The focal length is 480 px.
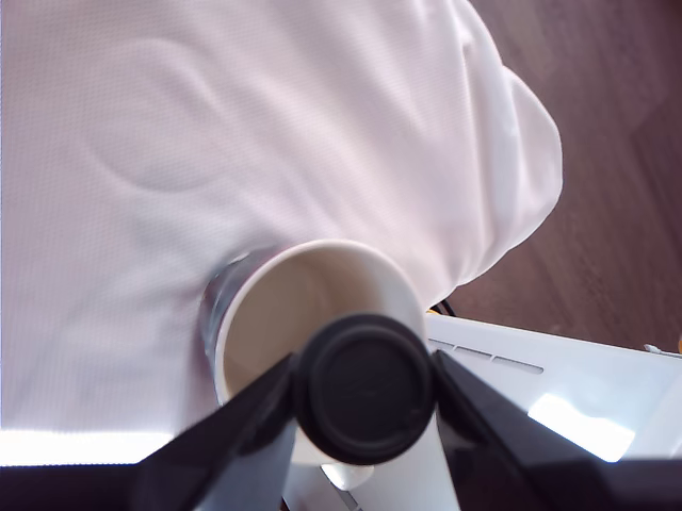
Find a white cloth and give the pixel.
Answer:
[213, 138]

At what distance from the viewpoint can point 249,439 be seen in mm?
90

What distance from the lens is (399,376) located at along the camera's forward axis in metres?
0.112

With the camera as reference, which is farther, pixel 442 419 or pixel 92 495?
pixel 442 419

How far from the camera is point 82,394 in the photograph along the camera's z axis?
0.213 metres

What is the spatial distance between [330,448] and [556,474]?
0.182 ft

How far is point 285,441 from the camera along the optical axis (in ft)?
0.370

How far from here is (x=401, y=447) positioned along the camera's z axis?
0.358ft

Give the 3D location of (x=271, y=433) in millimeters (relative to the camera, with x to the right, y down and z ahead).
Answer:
(-16, 38, 103)

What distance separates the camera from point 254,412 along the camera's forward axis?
0.317 ft

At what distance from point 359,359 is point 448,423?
0.081ft

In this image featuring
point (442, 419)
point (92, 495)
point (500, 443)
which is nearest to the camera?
point (92, 495)

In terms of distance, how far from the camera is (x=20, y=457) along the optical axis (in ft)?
0.663

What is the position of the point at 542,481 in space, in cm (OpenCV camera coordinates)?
(2.8, 3.2, 6.8)

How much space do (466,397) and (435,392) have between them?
0.018m

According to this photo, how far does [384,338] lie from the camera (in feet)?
0.366

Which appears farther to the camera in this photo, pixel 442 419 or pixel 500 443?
pixel 442 419
